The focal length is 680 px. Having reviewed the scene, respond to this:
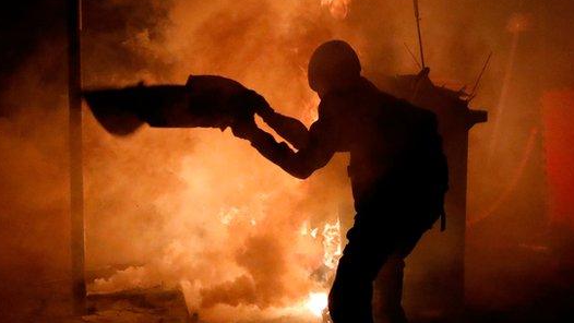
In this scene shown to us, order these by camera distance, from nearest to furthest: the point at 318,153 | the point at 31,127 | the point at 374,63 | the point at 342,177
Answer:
the point at 318,153
the point at 342,177
the point at 31,127
the point at 374,63

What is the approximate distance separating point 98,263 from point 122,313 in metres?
2.34

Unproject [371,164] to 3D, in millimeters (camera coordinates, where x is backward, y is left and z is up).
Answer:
(-4257, -531, -16)

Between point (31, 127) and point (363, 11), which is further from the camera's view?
point (363, 11)

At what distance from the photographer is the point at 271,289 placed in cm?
667

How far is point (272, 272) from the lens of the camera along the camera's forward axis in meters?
6.83

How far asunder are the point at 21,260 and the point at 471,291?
184 inches

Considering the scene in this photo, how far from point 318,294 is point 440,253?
128 centimetres

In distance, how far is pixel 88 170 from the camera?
7.63 m

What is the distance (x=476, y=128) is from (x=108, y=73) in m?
5.36

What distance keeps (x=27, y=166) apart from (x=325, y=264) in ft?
11.1

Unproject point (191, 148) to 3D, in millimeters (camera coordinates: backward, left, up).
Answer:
(-7526, 1028, 143)

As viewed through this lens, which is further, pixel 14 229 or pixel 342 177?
pixel 14 229

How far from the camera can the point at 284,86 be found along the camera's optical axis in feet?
25.0

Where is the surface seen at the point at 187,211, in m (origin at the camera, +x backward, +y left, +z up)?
(-7.53, 1.07, -0.53)

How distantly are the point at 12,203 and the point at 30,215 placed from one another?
22cm

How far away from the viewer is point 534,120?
10.0 m

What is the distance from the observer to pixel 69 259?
752 centimetres

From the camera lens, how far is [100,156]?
762 cm

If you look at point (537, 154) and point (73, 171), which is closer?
point (73, 171)

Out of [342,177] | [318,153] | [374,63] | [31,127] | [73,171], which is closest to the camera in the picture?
[318,153]

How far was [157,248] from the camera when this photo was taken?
761 centimetres

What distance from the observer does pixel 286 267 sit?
6888mm
